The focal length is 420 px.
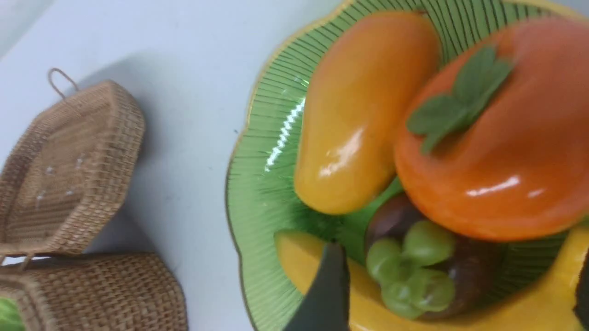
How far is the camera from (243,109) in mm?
337

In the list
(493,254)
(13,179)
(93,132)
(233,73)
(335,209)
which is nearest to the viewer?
(493,254)

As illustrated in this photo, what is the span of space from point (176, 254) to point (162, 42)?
206 millimetres

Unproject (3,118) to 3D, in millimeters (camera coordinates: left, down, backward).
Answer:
(502, -92, -699)

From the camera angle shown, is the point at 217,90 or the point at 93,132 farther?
the point at 93,132

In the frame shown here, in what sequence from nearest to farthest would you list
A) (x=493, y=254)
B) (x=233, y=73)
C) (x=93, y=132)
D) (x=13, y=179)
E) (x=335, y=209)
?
(x=493, y=254) < (x=335, y=209) < (x=233, y=73) < (x=93, y=132) < (x=13, y=179)

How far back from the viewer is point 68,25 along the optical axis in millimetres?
523

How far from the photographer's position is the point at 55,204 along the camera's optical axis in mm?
446

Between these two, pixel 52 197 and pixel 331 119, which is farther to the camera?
pixel 52 197

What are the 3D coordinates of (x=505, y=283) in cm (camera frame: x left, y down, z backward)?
(-9.5, 5.2, -19.6)

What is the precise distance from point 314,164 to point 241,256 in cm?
10.8

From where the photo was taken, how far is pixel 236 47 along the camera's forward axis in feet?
1.104

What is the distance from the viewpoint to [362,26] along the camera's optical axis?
8.14 inches

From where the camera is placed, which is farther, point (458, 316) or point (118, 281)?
point (118, 281)

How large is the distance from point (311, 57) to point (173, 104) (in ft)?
0.657

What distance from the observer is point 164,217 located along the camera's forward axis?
0.421 m

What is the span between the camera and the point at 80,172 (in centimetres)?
43.5

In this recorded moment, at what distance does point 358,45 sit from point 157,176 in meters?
0.290

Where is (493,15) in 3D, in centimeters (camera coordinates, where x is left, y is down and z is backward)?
(-8.2, -6.8, -18.2)

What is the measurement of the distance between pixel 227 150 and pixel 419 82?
201 millimetres

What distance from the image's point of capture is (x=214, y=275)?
37.6cm

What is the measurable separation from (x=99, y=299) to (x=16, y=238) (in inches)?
7.34

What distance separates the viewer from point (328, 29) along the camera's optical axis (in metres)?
0.234
